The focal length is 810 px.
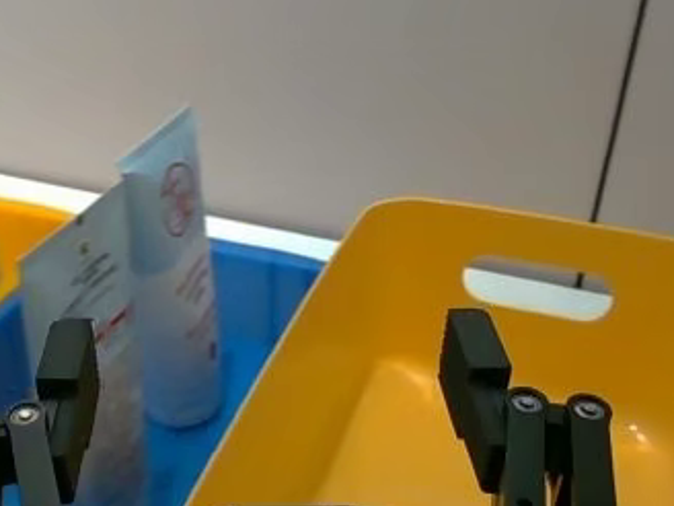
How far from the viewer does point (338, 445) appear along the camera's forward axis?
17.09 inches

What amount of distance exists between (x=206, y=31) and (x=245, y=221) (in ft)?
0.513

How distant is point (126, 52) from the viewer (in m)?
0.600

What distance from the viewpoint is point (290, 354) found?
341 millimetres

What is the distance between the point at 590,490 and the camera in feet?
0.485

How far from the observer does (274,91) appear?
0.579m

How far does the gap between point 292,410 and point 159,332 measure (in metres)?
0.087

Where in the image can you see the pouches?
[142,270]

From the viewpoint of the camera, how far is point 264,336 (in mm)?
506

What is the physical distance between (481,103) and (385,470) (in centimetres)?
24.5

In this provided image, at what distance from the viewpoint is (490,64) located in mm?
521

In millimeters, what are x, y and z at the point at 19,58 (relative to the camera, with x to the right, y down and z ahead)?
(-259, -159, 633)

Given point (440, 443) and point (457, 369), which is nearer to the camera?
point (457, 369)

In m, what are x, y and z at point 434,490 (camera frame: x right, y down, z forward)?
(0.049, 0.122, 0.422)

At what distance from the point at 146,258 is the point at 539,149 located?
284mm

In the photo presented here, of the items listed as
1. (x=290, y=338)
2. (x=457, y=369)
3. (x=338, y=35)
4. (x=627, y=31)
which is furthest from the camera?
(x=338, y=35)

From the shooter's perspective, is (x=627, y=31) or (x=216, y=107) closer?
(x=627, y=31)

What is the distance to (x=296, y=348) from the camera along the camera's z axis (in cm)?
35.1
